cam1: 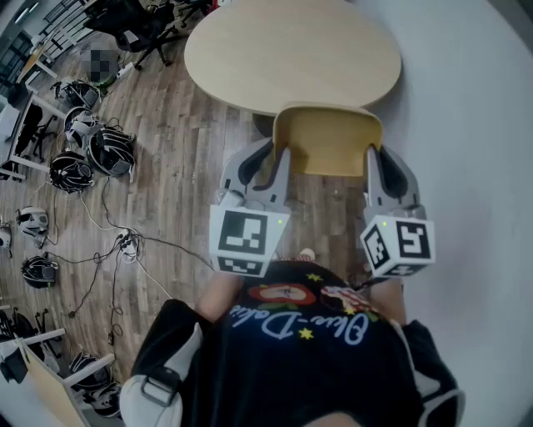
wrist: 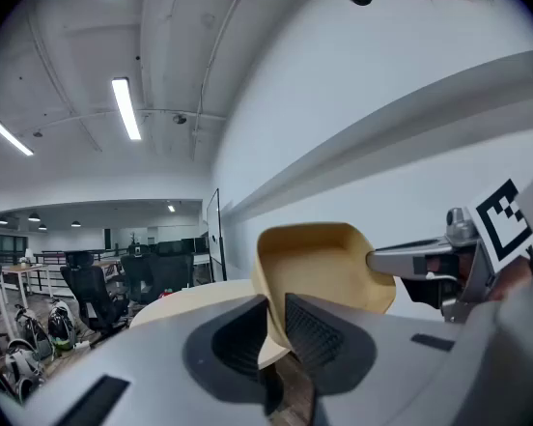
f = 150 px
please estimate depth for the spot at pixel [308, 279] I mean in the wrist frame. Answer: approx. 0.14 metres
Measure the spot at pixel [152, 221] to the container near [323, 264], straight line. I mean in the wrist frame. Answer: approx. 6.12 metres
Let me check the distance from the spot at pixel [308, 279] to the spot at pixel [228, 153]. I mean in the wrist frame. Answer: approx. 2.19 metres
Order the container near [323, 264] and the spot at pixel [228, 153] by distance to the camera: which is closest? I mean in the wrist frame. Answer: the container near [323, 264]
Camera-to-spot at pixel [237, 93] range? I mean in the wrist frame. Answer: approx. 1.81 metres
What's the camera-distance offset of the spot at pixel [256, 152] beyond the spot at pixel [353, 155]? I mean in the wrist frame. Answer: approx. 0.55 metres
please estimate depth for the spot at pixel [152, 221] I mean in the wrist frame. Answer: approx. 4.58 metres
